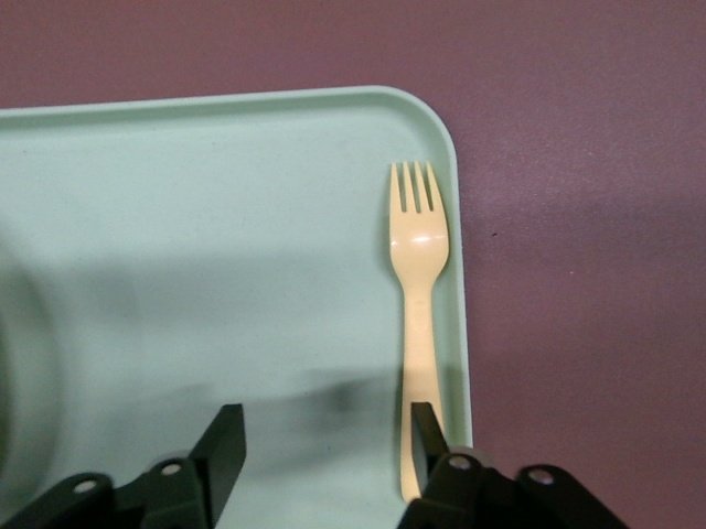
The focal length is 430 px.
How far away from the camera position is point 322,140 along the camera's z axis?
0.612 feet

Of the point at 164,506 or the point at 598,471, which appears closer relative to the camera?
the point at 164,506

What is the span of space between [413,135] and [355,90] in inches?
1.22

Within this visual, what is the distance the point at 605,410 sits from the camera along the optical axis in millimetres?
204

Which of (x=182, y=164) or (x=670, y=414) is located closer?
(x=182, y=164)

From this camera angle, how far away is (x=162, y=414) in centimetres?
18.9

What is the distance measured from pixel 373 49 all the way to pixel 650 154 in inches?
5.41

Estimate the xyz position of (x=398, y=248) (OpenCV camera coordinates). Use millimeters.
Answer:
(18, -8, 182)

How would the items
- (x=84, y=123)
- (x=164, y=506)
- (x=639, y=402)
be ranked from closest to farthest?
(x=164, y=506) < (x=84, y=123) < (x=639, y=402)

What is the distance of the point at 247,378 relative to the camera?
19.0 centimetres

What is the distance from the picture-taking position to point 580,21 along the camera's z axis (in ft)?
0.631

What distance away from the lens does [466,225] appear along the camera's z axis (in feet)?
0.644

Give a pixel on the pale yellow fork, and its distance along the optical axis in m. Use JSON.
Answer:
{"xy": [417, 276], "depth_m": 0.185}

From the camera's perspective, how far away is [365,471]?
194 millimetres

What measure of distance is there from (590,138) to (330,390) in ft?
0.546

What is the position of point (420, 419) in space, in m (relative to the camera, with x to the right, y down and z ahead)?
(0.021, 0.051, 0.141)

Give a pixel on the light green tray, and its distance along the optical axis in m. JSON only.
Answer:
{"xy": [221, 220], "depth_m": 0.187}

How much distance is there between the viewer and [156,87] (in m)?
0.186

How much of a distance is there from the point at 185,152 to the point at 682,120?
0.227 metres
